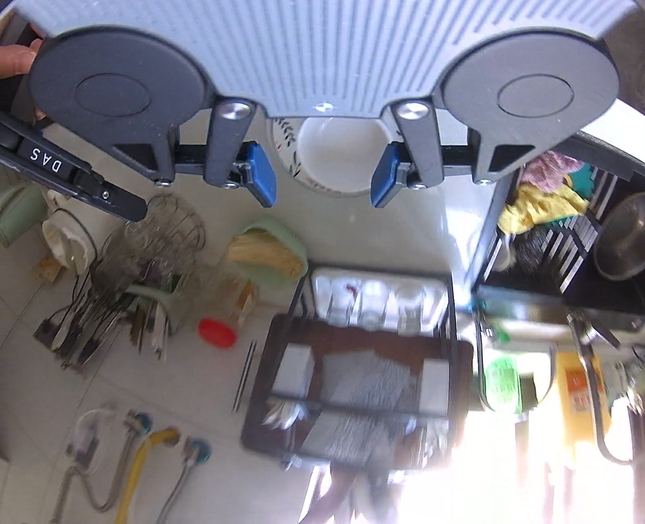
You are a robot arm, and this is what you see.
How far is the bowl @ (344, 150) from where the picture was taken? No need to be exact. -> 16 inches
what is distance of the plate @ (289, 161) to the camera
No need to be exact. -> 17 inches
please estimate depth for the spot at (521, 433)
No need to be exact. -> 22 inches
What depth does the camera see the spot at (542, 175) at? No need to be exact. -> 15 inches
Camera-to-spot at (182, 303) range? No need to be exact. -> 25 inches
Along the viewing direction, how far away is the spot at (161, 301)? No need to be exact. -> 25 inches
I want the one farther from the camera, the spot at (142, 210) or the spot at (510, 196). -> the spot at (510, 196)
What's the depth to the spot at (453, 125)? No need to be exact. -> 14 inches
